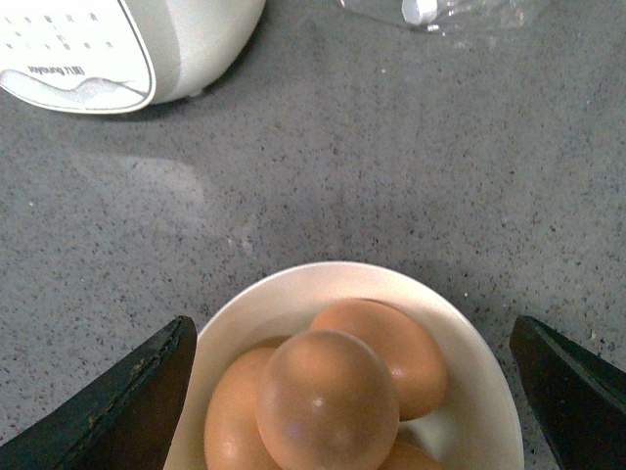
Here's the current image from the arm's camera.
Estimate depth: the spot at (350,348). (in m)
About 0.101 metres
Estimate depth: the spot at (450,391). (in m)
About 0.141 metres
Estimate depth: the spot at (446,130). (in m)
About 0.252 metres
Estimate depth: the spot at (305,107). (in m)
About 0.285 metres
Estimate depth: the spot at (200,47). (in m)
About 0.258 metres
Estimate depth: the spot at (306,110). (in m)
About 0.283 metres
